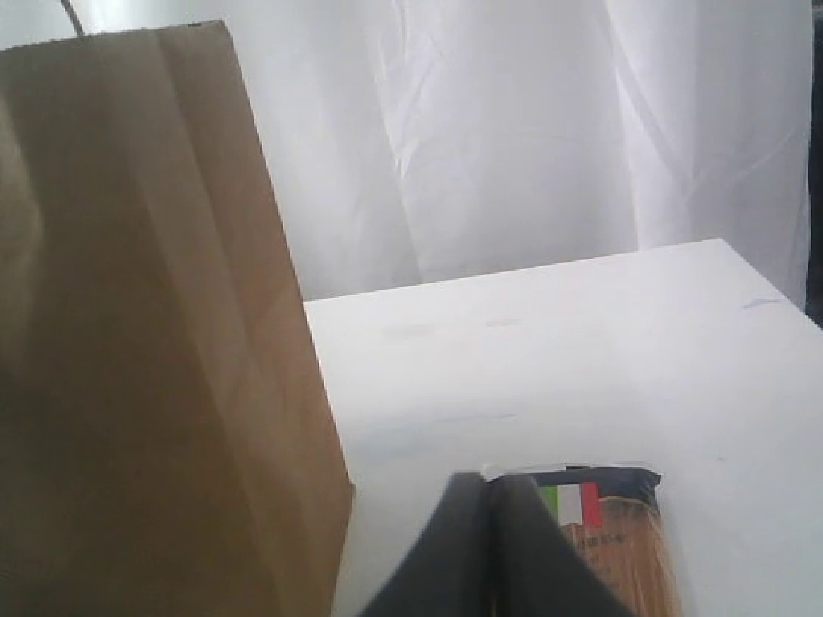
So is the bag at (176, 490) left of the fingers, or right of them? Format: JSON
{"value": "left"}
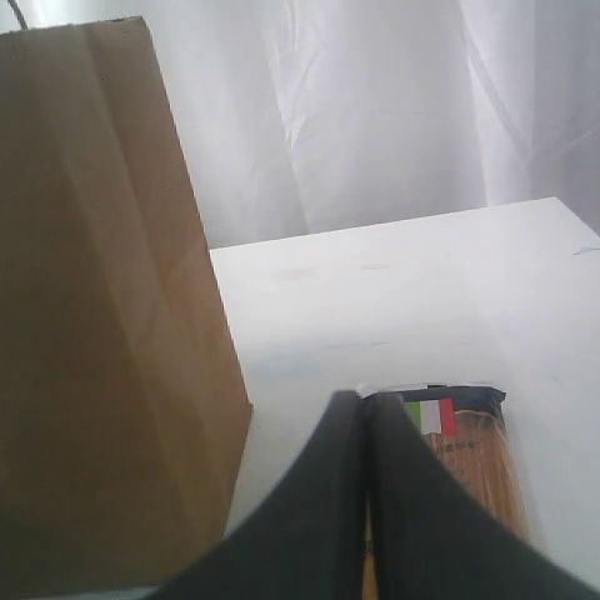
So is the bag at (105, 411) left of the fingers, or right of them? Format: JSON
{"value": "left"}
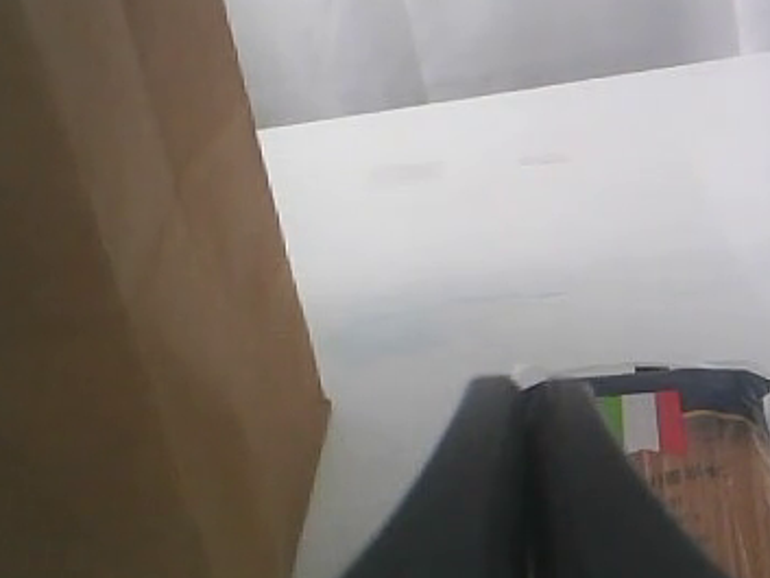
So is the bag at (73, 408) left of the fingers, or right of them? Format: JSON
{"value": "left"}
